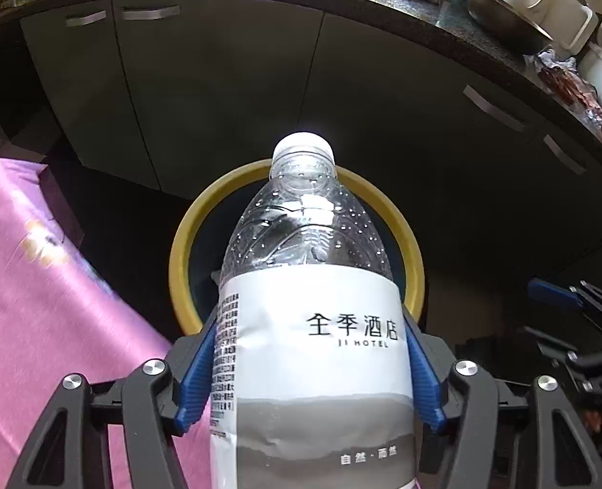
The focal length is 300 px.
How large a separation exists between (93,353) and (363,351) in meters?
0.171

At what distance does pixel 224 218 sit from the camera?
28.8cm

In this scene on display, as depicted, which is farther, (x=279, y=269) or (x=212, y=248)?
(x=212, y=248)

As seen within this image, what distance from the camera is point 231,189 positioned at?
0.900ft

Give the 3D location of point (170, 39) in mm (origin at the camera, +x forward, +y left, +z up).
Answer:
(394, 234, 358)

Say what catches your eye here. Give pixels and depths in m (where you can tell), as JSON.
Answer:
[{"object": "yellow-rimmed blue trash bin", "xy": [182, 253], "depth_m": 0.232}, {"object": "clear plastic water bottle", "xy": [313, 345]}]

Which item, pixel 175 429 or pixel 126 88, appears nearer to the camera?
pixel 175 429

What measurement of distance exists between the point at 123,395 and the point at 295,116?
521mm

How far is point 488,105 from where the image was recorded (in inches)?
13.61

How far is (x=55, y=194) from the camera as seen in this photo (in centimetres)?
35.0

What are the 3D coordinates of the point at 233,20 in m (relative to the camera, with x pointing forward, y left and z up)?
(0.352, 0.107, 0.341)

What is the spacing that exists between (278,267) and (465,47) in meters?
0.413

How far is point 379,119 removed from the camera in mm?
460

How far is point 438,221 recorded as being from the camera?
25.84 inches

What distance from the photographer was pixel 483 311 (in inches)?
37.89

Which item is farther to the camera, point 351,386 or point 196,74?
point 196,74

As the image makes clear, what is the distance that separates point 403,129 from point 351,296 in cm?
45.9

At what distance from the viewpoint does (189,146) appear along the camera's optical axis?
651 millimetres
